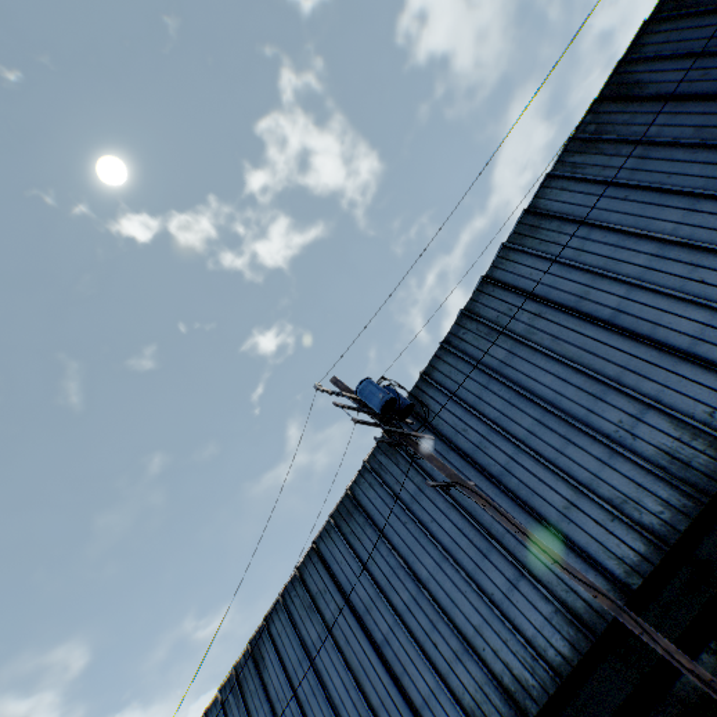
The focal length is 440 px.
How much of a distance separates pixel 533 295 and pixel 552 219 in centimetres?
295

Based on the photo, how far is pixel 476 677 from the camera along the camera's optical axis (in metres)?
12.2

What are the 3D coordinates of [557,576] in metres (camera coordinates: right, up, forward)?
(5.45, -5.98, 11.77)

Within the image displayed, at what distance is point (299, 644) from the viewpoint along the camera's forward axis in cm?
1705

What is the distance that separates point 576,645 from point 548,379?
288 inches

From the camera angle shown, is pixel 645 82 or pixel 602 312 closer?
pixel 602 312

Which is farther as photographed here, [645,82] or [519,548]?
[645,82]

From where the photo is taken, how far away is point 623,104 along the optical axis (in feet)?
50.9

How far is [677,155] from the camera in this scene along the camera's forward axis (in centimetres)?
1361

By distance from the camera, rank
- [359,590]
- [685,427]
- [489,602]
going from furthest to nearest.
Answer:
[359,590] > [489,602] > [685,427]

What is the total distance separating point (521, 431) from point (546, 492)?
2.02 metres

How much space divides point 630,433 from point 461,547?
6087 mm

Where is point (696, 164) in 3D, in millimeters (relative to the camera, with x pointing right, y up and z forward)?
(9784, 5574, 13135)

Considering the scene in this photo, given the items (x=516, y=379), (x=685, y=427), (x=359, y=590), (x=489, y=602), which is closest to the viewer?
(x=685, y=427)

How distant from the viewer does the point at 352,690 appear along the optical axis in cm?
1487

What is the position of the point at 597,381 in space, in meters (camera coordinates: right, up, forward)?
(6.98, -0.69, 12.89)

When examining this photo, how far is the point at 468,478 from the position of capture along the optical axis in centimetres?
1463

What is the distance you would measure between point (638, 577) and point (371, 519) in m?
9.00

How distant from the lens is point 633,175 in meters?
14.4

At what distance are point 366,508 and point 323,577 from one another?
3472mm

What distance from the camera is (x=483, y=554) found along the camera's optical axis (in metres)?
13.4

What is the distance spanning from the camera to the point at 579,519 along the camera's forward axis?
11905mm

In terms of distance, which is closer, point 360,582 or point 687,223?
point 687,223
